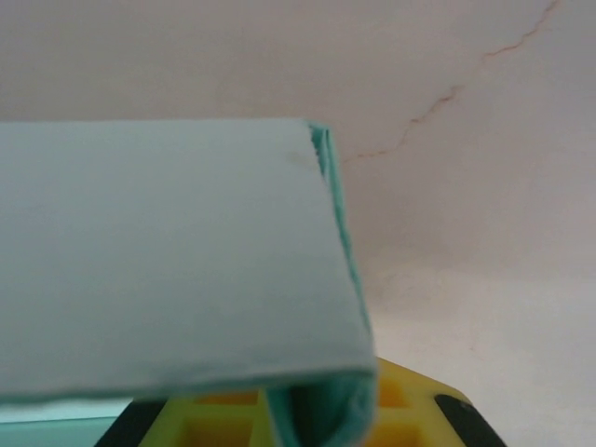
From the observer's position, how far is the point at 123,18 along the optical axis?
9.6 centimetres

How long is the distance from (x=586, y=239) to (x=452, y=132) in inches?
2.32

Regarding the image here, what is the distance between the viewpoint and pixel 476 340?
0.120 metres

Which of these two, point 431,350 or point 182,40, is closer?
point 182,40

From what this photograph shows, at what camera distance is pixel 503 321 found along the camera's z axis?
120 millimetres

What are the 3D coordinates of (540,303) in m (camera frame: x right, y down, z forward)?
(0.081, 0.026, 0.121)

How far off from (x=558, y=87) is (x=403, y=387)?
10.3 centimetres

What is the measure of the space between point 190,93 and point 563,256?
0.127 meters

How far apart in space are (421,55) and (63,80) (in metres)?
0.099

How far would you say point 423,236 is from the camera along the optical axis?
0.372 feet

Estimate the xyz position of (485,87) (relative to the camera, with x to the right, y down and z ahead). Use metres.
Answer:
(0.056, -0.041, 0.108)

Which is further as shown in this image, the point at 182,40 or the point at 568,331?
the point at 568,331

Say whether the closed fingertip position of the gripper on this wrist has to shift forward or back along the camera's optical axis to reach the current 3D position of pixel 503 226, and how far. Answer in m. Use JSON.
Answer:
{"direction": "forward", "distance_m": 0.021}

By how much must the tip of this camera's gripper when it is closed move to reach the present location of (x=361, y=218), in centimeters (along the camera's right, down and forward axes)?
(1.8, -3.5, 1.7)

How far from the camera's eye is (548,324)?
0.401 feet

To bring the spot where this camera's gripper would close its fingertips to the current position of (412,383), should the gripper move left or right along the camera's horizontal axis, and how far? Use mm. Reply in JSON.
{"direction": "right", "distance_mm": 20}

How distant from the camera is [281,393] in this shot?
65 millimetres

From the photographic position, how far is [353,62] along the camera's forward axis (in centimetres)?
10.3

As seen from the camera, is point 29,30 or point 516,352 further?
point 516,352

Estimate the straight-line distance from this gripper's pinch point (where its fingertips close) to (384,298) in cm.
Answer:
3.5

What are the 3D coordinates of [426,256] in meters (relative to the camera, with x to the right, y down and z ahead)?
(0.041, 0.010, 0.114)

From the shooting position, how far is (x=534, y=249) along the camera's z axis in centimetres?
11.7

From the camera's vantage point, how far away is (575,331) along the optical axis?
12.3 cm

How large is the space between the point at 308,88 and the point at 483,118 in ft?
0.176

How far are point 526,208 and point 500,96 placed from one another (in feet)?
0.118
